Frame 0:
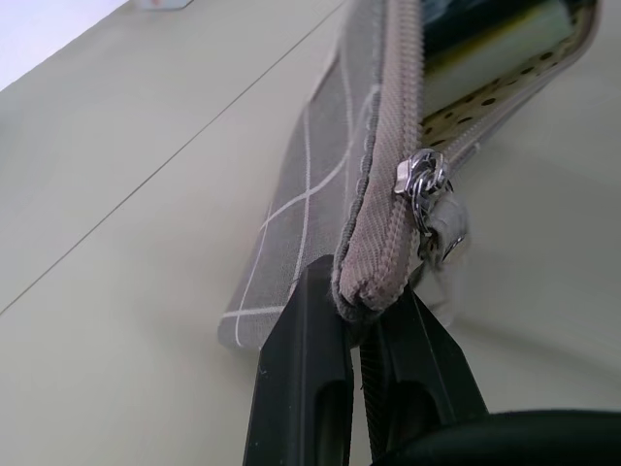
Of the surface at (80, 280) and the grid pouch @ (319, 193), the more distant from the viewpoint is the surface at (80, 280).
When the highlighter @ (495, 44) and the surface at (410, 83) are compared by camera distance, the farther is the highlighter @ (495, 44).
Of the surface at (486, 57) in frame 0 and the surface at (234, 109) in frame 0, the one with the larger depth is the surface at (234, 109) in frame 0.
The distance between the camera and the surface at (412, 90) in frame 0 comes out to 7.4 cm.
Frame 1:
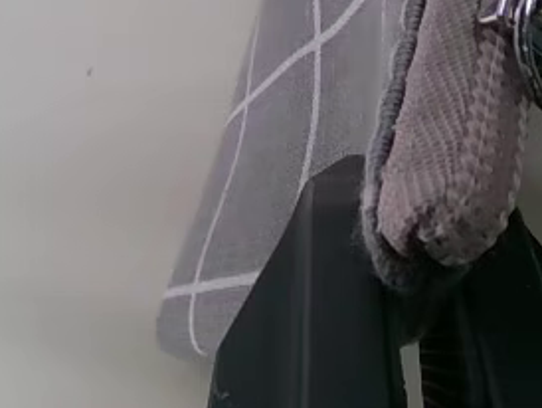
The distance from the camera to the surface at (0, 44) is 28.3 cm.
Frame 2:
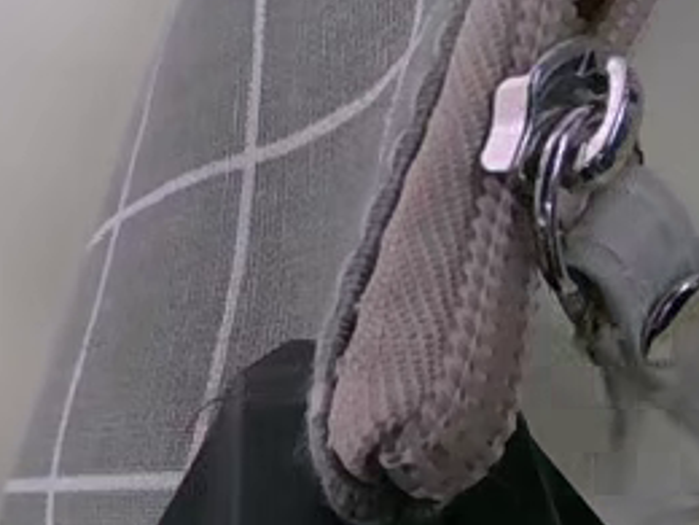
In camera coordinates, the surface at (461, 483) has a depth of 6.4 cm.
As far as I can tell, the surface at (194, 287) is 13.3 cm from the camera.
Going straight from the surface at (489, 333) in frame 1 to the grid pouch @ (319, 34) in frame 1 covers 8.3 cm.
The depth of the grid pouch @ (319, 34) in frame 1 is 13.5 cm.
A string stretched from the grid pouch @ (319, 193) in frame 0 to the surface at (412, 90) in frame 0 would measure 7.7 cm.
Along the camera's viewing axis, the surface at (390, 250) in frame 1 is 6.6 cm out.
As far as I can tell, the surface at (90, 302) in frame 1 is 19.6 cm from the camera.
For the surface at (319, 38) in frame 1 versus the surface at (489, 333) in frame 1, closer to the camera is the surface at (489, 333) in frame 1.
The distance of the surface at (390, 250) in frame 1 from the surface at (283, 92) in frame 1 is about 8.4 cm.
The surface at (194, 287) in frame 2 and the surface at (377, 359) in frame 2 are 7.0 cm apart.
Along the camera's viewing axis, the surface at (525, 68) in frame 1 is 6.5 cm out.
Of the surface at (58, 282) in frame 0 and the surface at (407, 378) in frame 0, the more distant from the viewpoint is the surface at (58, 282) in frame 0.
